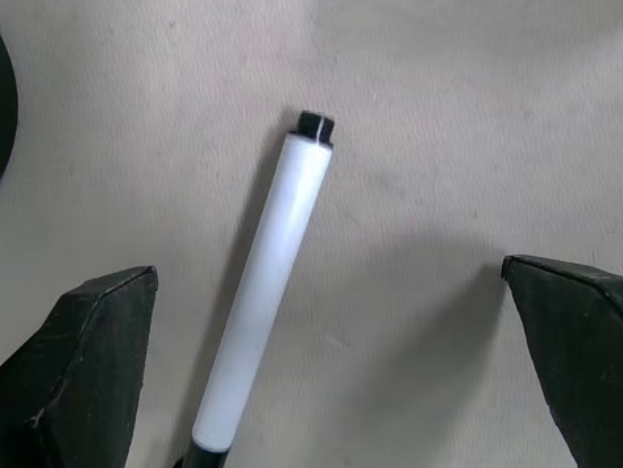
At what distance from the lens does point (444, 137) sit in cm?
10.5

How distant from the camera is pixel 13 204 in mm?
109

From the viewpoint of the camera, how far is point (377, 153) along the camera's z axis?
105 mm

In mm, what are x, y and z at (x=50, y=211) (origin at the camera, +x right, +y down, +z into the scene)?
(-57, -5, 109)

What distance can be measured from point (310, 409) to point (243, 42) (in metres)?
0.079

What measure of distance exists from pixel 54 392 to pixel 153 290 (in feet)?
0.143

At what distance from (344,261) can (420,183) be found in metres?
0.022

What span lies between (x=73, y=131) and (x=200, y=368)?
58 mm

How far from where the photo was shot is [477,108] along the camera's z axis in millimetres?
104

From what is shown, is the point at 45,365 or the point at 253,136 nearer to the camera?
the point at 45,365

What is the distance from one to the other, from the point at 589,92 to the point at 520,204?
25 mm

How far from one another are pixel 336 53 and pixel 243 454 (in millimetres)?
89

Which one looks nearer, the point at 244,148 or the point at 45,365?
the point at 45,365

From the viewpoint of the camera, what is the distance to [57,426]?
5.9cm

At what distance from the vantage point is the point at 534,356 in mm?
95

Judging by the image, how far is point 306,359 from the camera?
11.2 cm

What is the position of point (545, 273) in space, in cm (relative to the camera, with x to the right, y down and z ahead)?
(3.9, 0.7, 9.0)

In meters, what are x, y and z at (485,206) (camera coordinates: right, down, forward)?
(0.035, -0.006, 0.107)

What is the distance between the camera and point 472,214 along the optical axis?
0.352ft

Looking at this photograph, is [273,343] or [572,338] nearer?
[572,338]

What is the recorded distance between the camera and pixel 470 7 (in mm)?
101

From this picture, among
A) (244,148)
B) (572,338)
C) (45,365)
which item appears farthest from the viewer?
(244,148)

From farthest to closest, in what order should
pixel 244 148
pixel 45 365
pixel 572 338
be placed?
1. pixel 244 148
2. pixel 572 338
3. pixel 45 365
